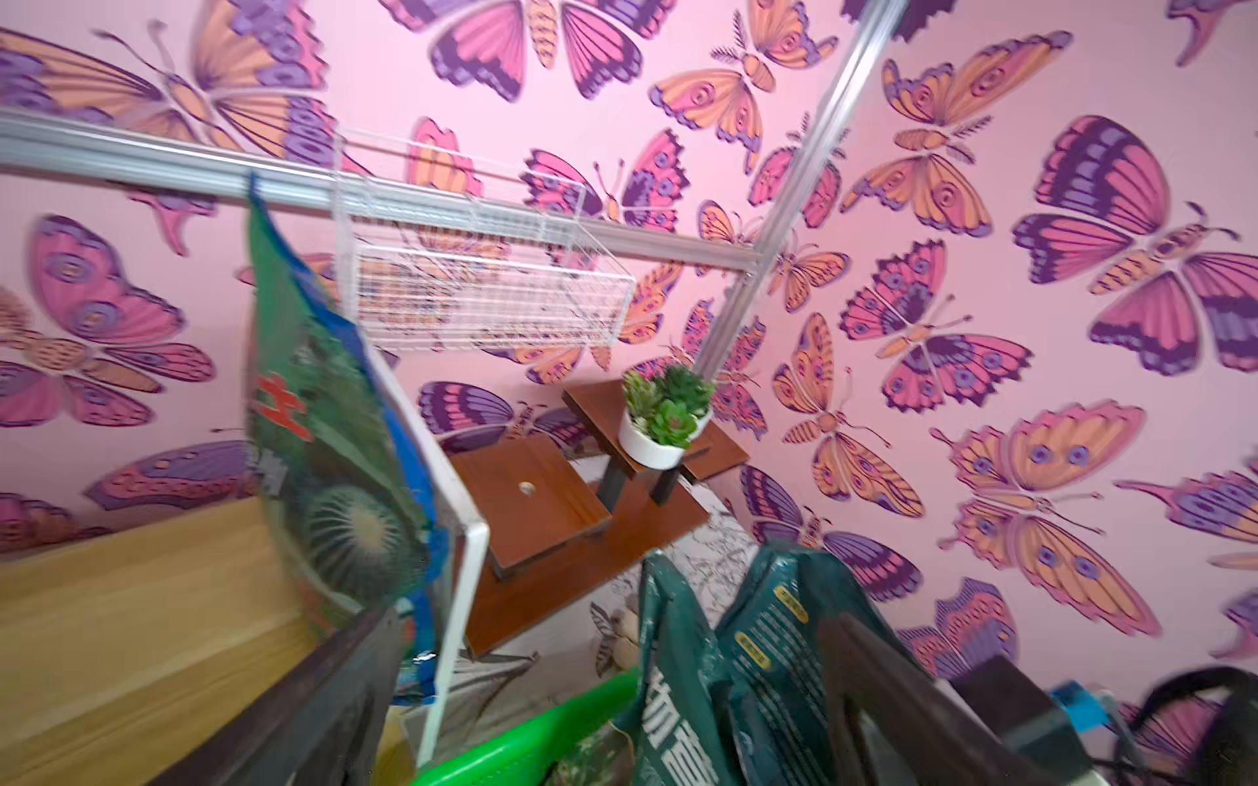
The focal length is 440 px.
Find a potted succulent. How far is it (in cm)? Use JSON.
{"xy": [661, 421], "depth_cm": 46.7}
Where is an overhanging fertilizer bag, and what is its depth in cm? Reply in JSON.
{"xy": [343, 476], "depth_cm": 19.9}
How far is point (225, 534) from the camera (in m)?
0.317
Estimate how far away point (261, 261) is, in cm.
20.6
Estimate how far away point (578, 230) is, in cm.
55.4
